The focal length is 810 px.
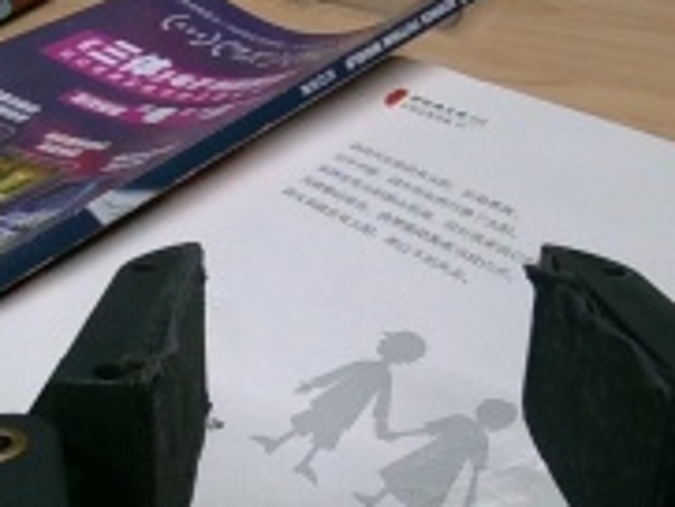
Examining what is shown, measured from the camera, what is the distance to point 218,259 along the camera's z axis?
18.0 cm

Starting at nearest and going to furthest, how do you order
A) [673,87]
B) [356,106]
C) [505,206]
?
1. [505,206]
2. [356,106]
3. [673,87]

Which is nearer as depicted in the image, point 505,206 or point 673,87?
point 505,206

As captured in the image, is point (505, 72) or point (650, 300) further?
point (505, 72)

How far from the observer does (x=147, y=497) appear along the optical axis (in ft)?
0.24

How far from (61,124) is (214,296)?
0.14 metres

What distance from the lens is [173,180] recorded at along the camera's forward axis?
20.1 cm

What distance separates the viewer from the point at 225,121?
0.709 ft

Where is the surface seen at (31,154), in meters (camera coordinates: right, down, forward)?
(-0.100, -0.032, 0.260)

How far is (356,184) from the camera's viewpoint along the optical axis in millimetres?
199

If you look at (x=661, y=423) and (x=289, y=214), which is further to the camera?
(x=289, y=214)

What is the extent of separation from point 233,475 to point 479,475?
1.64 inches

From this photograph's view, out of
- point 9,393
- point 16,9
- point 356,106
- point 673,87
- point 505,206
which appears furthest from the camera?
point 16,9

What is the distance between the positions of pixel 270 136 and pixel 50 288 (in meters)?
0.07

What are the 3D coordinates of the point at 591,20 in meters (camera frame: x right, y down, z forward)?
(0.107, -0.099, 0.353)

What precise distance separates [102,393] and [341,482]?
7.2 cm

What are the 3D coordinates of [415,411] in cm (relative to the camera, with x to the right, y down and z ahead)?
(1.4, 2.9, 14.6)

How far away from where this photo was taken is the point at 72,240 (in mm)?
185

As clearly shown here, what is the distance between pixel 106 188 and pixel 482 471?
0.12 metres

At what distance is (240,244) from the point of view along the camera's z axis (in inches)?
7.23

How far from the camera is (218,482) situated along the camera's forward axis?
5.32 inches

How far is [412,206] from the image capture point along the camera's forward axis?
0.19 m

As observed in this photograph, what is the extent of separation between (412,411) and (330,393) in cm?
1.5
